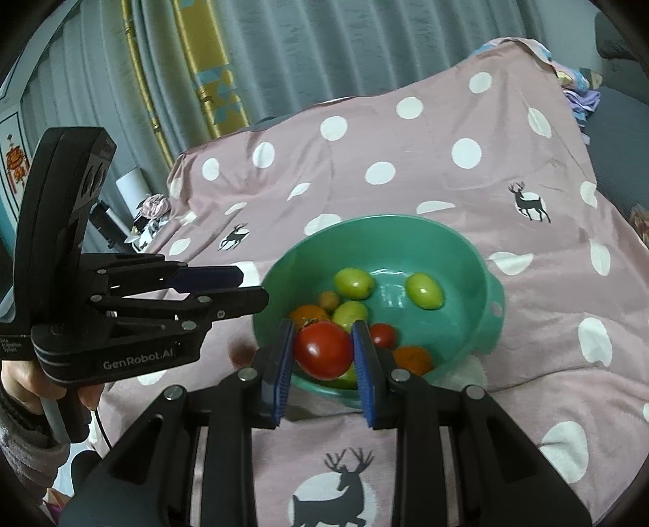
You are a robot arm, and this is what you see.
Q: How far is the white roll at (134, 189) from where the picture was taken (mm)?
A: roughly 978 mm
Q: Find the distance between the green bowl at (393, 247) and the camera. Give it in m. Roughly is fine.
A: roughly 0.28 m
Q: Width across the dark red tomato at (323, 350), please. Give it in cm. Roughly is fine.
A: roughly 3 cm
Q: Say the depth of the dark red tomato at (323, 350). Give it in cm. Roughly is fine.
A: roughly 11 cm
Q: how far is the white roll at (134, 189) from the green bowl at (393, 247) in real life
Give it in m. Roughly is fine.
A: roughly 1.35 m
